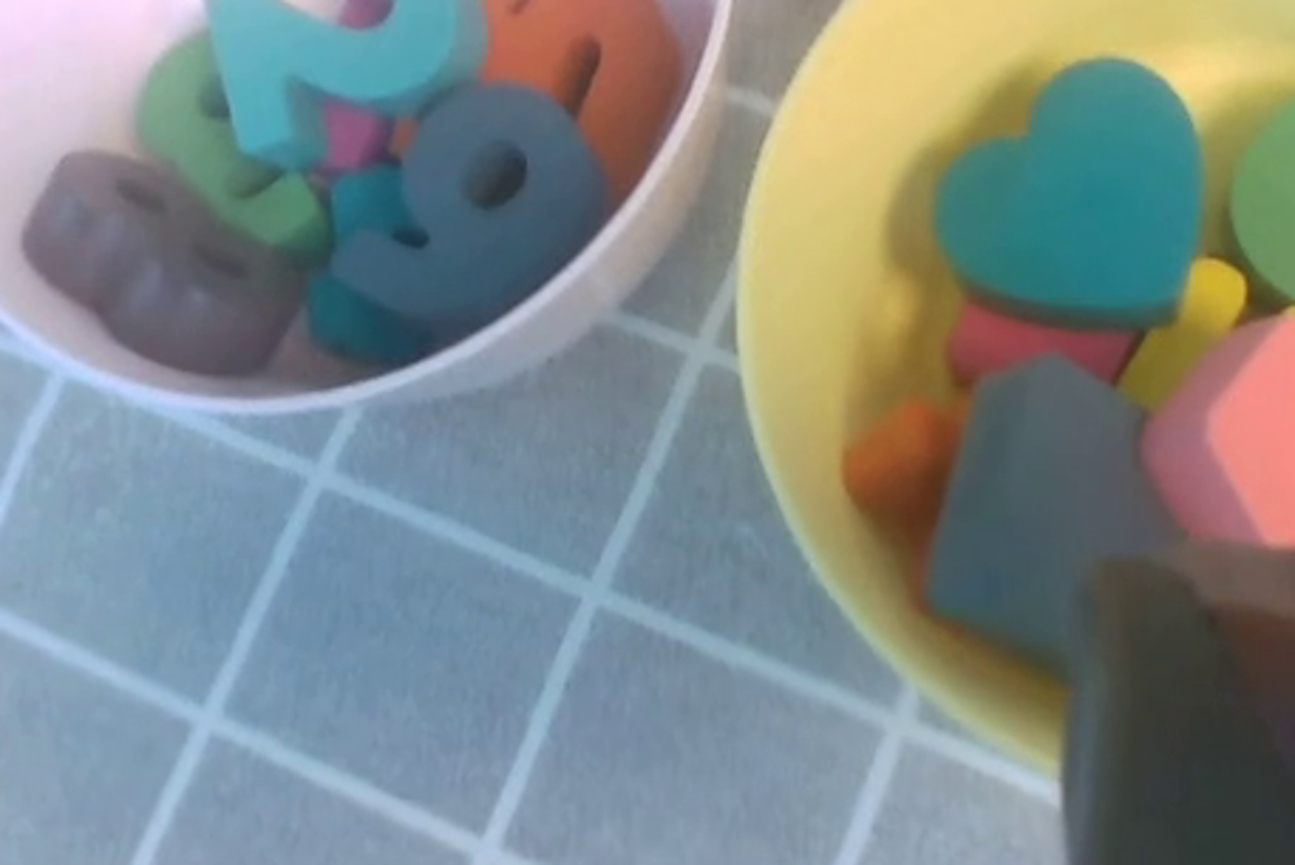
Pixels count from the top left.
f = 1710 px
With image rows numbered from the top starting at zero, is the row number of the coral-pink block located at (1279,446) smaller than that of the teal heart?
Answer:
No.
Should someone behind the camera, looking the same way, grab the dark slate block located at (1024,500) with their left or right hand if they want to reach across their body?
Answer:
Left.
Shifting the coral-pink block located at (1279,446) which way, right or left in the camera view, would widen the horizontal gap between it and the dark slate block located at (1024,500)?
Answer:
Right.
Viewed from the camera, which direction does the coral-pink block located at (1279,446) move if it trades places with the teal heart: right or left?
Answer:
Left.
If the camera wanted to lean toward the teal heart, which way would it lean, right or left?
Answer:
Right.
